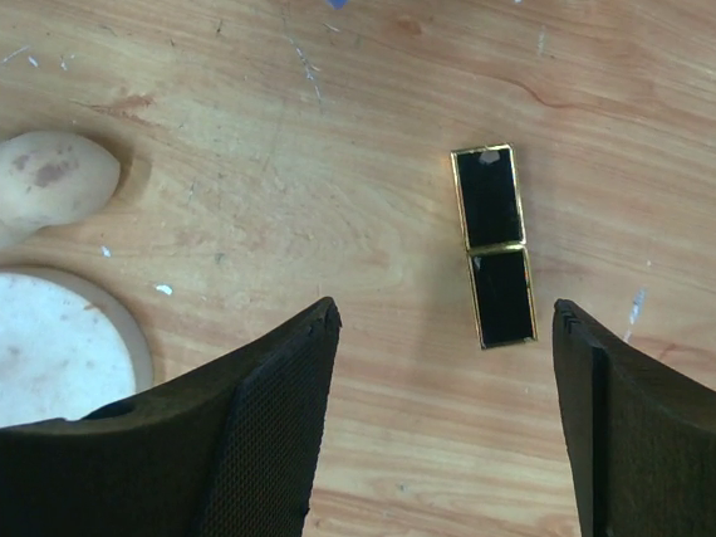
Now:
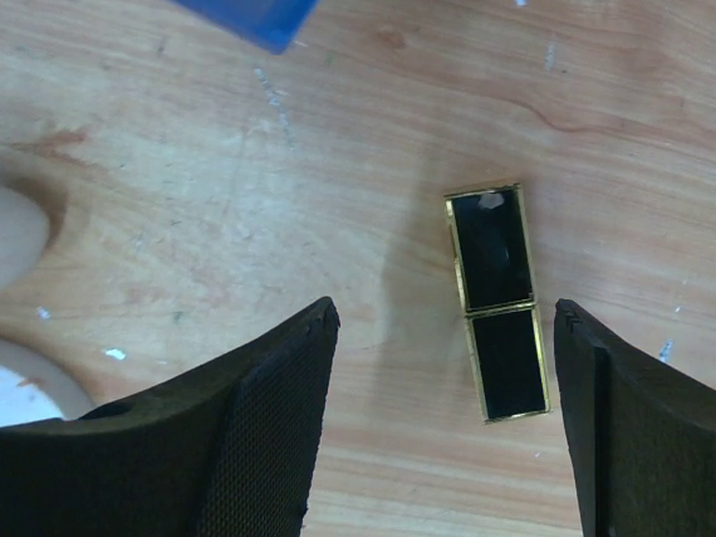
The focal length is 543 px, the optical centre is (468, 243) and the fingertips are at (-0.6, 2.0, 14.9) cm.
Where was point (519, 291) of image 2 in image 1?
[511, 234]
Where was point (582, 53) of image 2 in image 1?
[567, 42]
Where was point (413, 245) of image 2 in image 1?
[423, 200]
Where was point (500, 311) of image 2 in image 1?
[495, 251]
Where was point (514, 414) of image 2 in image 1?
[506, 340]
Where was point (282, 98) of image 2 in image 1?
[316, 73]
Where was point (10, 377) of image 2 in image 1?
[78, 301]
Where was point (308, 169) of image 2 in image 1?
[336, 133]
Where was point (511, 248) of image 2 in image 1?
[505, 197]
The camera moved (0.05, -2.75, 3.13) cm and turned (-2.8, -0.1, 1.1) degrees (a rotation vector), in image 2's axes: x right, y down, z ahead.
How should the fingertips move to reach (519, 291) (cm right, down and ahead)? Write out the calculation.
In image 1: (511, 234)
Lens distortion: small
Without the rotation = (511, 234) rotated by (2.8, 0.1, -1.1) degrees = (512, 207)
Shift in y = 207 − 291 = -84 px
Pixels from centre = 207 − 243 = -36 px
Depth = (focal length × move down − pixels from centre × move ahead) / shift = (543 × (-2.75) − (-36) × 3.13) / (-84) = (-1493.25 − (-112.68)) / (-84) = -1380.57 / (-84) = 16.4 cm
Right of the camera = (x − centre x) × depth / focal length = (519 − 468) × 16.4 / 543 = 1.5 cm
Down from the camera = (y − centre y) × depth / focal length = (291 − 243) × 16.4 / 543 = 1.4 cm
From the fingertips = (right, down, depth) − fingertips = (1.5, 1.4, 16.4) − (-0.6, 2.0, 14.9) = (2.1, -0.6, 1.5) cm
Is that point where the fingertips would close? maybe
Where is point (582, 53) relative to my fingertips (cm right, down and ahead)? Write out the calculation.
In image 1: (567, 42)
Lens distortion: small
Without the rotation = (567, 42) rotated by (2.8, 0.1, -1.1) degrees = (566, 9)
Shift in y = 9 − 53 = -44 px
Pixels from centre = 9 − 243 = -234 px
Depth = (focal length × move down − pixels from centre × move ahead) / shift = (543 × (-2.75) − (-234) × 3.13) / (-44) = (-1493.25 − (-732.42)) / (-44) = -760.83 / (-44) = 17.3 cm
Right of the camera = (x − centre x) × depth / focal length = (582 − 468) × 17.3 / 543 = 3.6 cm
Down from the camera = (y − centre y) × depth / focal length = (53 − 243) × 17.3 / 543 = -6.1 cm
From the fingertips = (right, down, depth) − fingertips = (3.6, -6.1, 17.3) − (-0.6, 2.0, 14.9) = (4.2, -8.1, 2.4) cm
Is that point where the fingertips would close? no
